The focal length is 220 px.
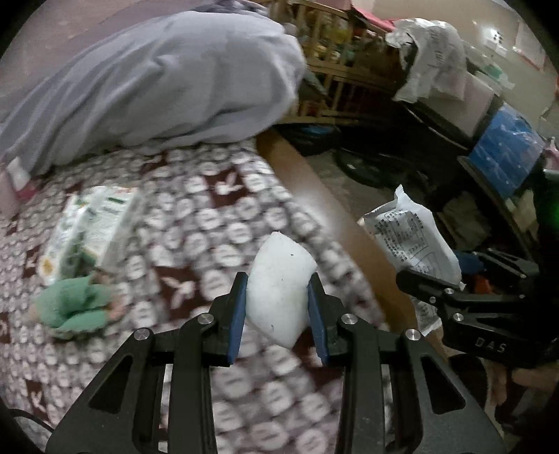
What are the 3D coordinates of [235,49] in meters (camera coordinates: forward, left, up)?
(0.205, 0.053, 0.232)

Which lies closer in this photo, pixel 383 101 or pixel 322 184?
pixel 322 184

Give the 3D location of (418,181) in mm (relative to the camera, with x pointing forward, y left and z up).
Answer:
(1126, -893, 292)

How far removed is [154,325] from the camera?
0.16 metres

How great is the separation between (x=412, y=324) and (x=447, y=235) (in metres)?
0.91

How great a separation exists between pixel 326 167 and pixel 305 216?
0.94m

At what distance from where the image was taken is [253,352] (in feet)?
0.51

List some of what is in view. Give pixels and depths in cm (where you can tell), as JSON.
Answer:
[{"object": "blue box", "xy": [503, 153]}, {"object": "grey duvet", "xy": [157, 80], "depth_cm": 19.2}, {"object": "green-and-white carton", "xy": [94, 223], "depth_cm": 18.7}, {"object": "patterned bedspread", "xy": [209, 223], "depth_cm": 22.9}, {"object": "crumpled white wad", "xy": [277, 283], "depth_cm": 10.8}, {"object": "small green cloth", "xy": [75, 307]}]

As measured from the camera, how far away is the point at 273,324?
0.10 meters

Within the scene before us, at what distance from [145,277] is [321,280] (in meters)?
0.18

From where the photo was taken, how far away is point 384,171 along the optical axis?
1.12 meters

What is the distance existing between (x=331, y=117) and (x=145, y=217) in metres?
1.07

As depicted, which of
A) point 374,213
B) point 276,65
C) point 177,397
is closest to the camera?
point 177,397

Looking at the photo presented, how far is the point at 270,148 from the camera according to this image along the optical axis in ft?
1.11

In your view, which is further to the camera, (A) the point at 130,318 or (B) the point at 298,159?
(B) the point at 298,159

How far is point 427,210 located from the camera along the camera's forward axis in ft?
0.43

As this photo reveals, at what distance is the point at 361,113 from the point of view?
1048mm

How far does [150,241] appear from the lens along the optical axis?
0.656 ft
